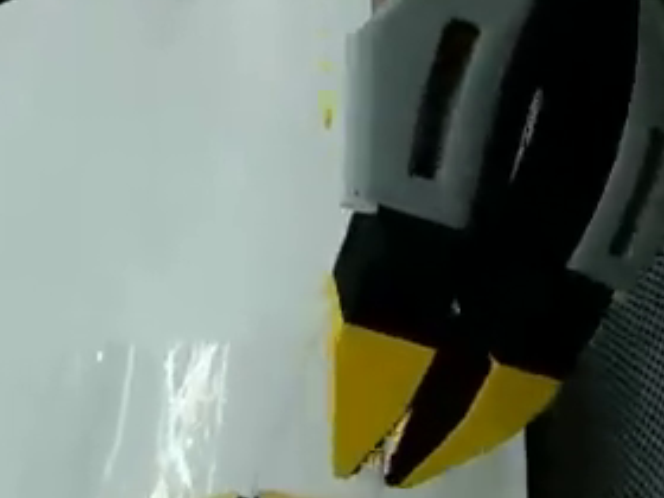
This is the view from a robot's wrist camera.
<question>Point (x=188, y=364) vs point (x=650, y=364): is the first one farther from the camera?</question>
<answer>yes</answer>
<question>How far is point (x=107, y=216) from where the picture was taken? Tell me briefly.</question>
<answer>Estimated at 320 mm.</answer>
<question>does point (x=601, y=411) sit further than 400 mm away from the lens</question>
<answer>no</answer>
